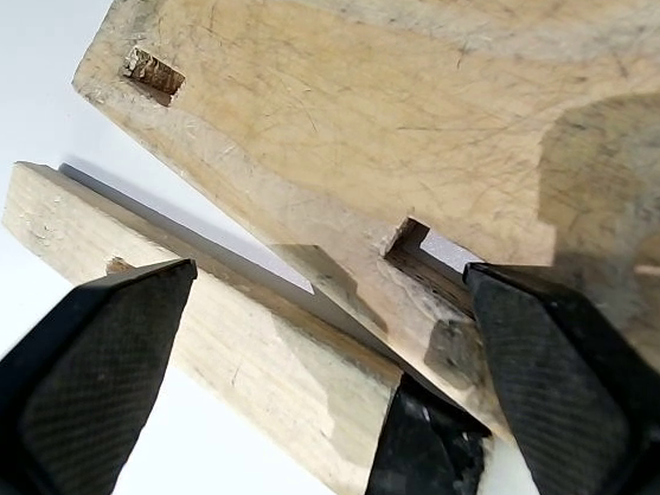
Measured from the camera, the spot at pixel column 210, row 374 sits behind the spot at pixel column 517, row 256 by 1.7 inches.
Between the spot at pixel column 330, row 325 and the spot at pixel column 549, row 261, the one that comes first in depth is the spot at pixel column 549, row 261.
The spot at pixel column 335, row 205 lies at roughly 4.2 inches from the camera.
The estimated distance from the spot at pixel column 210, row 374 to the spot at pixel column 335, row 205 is 3.0 inches.
